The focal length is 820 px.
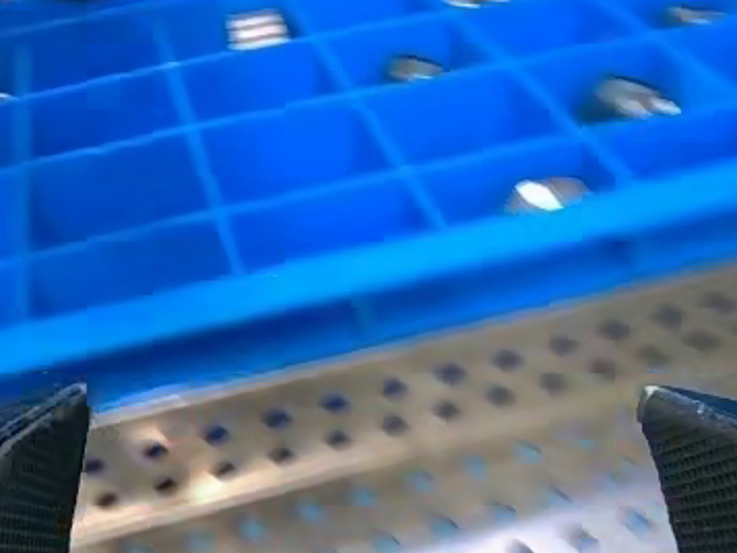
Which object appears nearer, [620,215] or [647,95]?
[620,215]

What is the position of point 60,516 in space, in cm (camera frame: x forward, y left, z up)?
(8.5, 3.4, -2.7)

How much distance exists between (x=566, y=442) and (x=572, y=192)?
6.7 cm

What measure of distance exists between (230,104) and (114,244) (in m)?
0.11

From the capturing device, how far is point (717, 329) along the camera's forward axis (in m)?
0.22

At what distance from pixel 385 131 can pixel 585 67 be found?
0.246 feet

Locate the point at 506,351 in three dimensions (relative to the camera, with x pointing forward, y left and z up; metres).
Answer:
(0.202, -0.033, -0.019)

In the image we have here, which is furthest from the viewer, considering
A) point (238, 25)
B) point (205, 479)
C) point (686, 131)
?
point (238, 25)

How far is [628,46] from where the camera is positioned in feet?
0.98

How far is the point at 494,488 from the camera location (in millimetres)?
204

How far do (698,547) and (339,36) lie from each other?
0.844 ft

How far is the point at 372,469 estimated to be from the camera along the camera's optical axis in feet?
0.68

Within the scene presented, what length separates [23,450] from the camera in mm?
75

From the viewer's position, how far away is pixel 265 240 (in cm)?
23.6

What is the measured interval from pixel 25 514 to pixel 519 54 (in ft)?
0.98

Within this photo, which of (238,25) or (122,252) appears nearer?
(122,252)

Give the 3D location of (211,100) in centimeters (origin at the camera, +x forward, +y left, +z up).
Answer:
(31.0, 6.0, 6.7)

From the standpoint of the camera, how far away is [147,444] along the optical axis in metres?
0.18

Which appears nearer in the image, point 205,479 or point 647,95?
point 205,479

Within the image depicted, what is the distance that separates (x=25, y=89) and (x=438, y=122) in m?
0.16

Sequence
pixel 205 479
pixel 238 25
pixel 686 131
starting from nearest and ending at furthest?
pixel 205 479 < pixel 686 131 < pixel 238 25

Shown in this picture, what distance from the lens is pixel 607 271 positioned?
203 millimetres

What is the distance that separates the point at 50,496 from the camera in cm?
8.1
